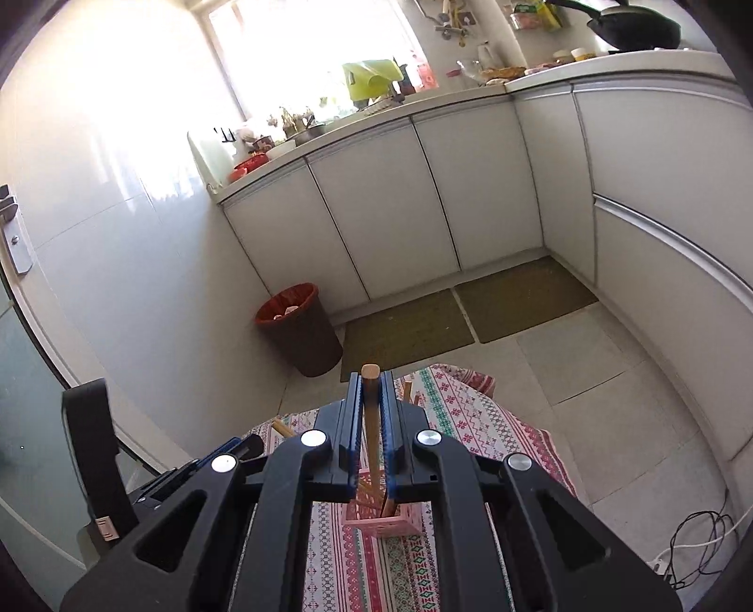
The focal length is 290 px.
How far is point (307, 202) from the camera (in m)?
1.009
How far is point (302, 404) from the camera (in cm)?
100.6
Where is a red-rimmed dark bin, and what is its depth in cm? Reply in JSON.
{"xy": [304, 336], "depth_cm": 100.7}
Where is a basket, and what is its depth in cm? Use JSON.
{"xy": [372, 526], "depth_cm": 27.3}
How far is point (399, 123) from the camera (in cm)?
85.0
